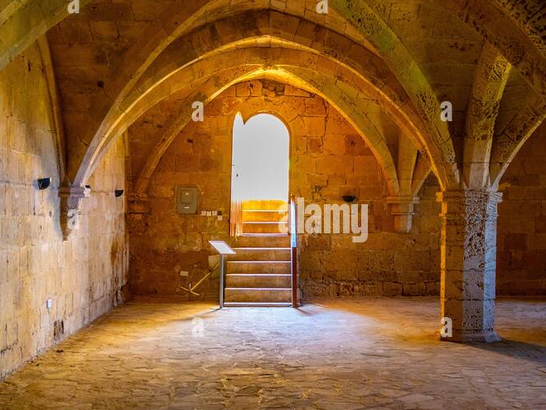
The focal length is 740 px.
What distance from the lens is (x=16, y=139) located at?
7.12 meters

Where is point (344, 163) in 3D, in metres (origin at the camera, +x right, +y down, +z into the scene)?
(1.28, -0.74, 13.35)

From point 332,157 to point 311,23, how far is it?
15.5 feet

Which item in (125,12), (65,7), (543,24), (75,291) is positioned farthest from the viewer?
(75,291)

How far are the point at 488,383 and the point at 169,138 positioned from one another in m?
7.90

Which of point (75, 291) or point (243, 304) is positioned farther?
point (243, 304)

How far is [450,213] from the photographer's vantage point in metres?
8.49

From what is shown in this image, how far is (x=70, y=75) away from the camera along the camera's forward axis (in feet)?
27.2

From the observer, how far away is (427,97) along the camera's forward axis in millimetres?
7940

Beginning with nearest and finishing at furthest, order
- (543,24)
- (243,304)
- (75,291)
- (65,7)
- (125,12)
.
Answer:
(543,24) → (65,7) → (125,12) → (75,291) → (243,304)

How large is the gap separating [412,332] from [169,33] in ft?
15.0

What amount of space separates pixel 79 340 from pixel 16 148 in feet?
8.38

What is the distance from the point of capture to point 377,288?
13.4 metres

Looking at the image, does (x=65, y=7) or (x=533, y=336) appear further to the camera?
(x=533, y=336)

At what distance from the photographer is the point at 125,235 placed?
12.8 metres

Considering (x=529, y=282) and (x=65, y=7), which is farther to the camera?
(x=529, y=282)

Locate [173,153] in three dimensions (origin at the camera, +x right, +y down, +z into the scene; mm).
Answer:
(-1717, -872, 13238)

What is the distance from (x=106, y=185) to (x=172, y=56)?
10.2ft

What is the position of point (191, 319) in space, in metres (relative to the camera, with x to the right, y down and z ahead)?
(-1.13, 1.60, 10.44)

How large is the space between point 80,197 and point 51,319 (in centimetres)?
147

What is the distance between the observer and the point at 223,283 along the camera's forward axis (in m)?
12.0

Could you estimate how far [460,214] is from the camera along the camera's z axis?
841 centimetres

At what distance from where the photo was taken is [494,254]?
332 inches
